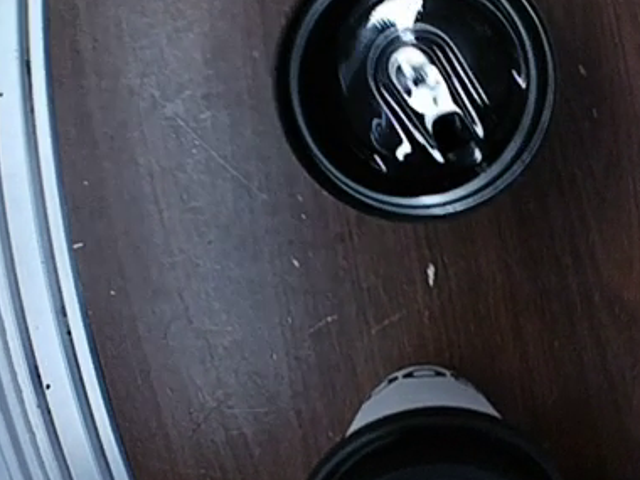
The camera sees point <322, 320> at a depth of 27 cm.
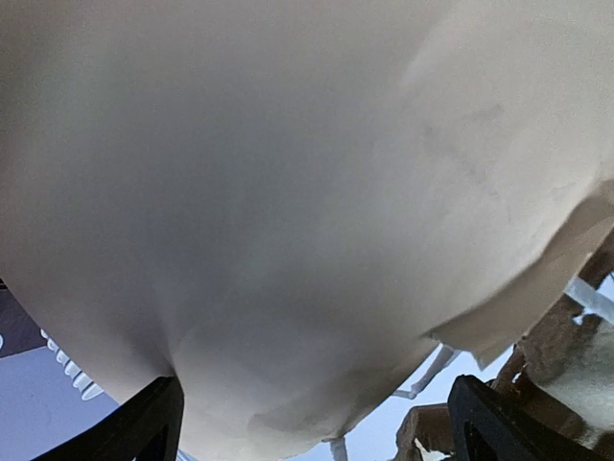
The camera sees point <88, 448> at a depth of 5 cm.
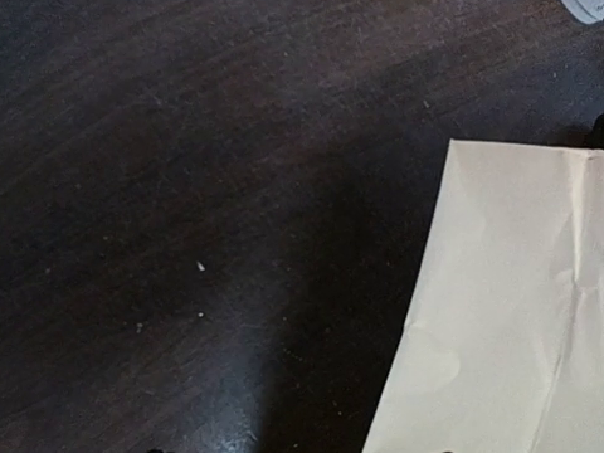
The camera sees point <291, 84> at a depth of 21 cm.
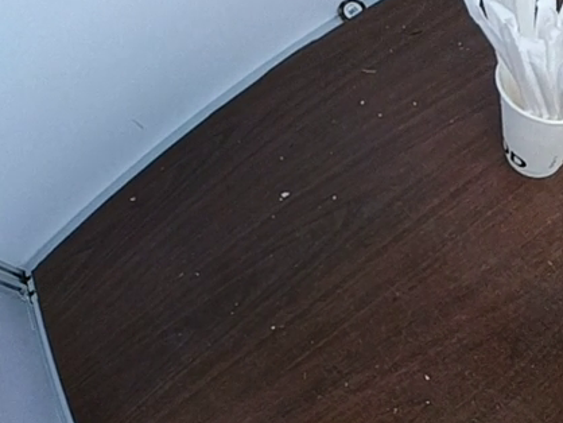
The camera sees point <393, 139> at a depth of 47 cm.
